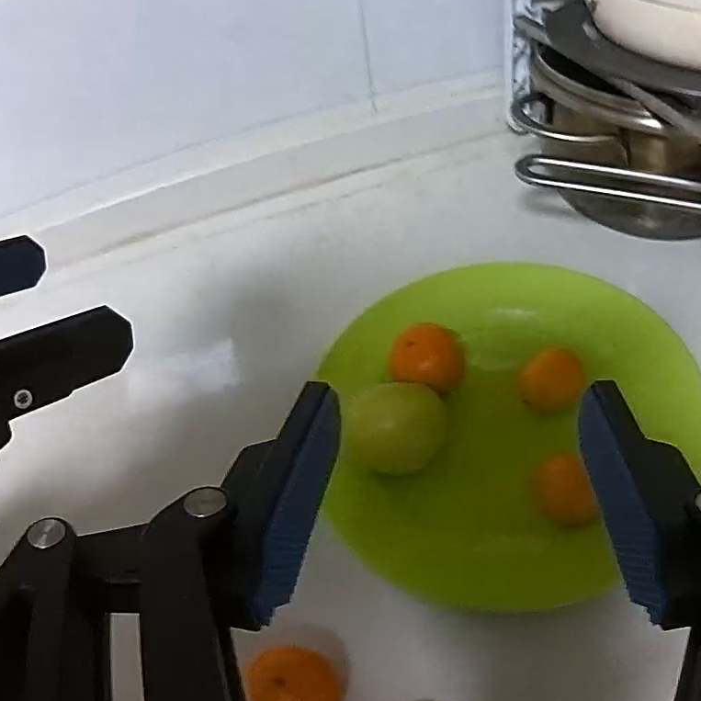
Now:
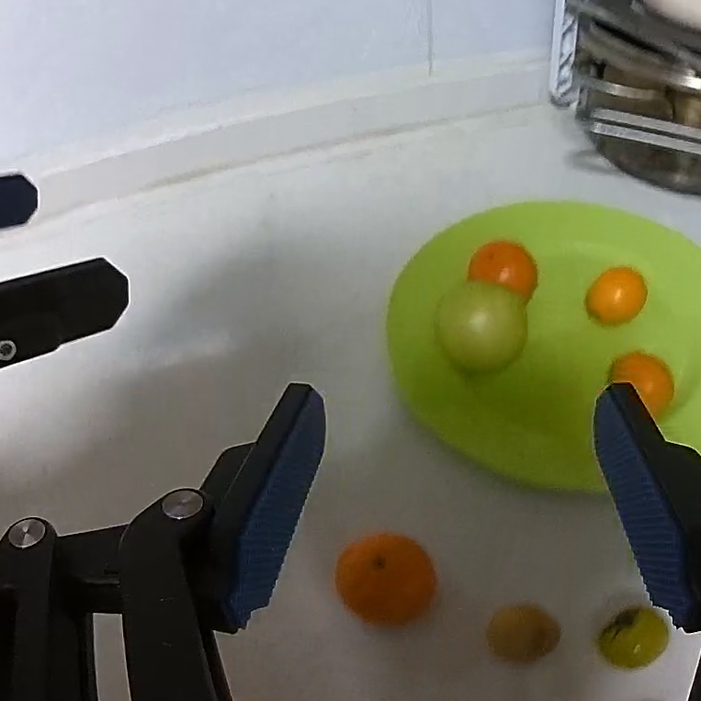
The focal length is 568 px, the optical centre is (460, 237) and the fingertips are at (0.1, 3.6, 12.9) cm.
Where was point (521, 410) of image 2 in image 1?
[442, 516]
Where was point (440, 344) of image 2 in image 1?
[354, 448]
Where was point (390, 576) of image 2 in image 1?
[293, 690]
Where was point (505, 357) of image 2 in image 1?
[425, 459]
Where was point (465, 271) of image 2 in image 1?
[386, 360]
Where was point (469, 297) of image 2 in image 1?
[385, 395]
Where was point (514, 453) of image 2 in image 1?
[429, 568]
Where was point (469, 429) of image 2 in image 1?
[382, 541]
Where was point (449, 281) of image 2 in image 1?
[377, 364]
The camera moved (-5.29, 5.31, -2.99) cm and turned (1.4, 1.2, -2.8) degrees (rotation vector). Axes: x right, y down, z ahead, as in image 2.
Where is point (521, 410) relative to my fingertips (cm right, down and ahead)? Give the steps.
In image 1: (442, 516)
Lens distortion: too large to triangulate
Depth by eye ≈ 28.2 cm
Right of the camera ≈ 3.2 cm
Down from the camera ≈ 8.9 cm
Offset = (right, down, depth) − fingertips = (3.2, 8.9, 28.2) − (0.1, 3.6, 12.9) = (3.1, 5.3, 15.3) cm
Is that point where the fingertips would close? no
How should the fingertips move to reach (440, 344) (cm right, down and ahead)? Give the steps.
In image 1: (354, 448)
Lens distortion: too large to triangulate
Depth by eye ≈ 29.5 cm
Right of the camera = (x − centre x) × depth ÷ focal length = (440 − 460) × 29.5 ÷ 568 = -1.0 cm
Down from the camera = (y − centre y) × depth ÷ focal length = (344 − 237) × 29.5 ÷ 568 = 5.6 cm
Offset = (right, down, depth) − fingertips = (-1.0, 5.6, 29.5) − (0.1, 3.6, 12.9) = (-1.1, 2.0, 16.6) cm
Is that point where the fingertips would close? no
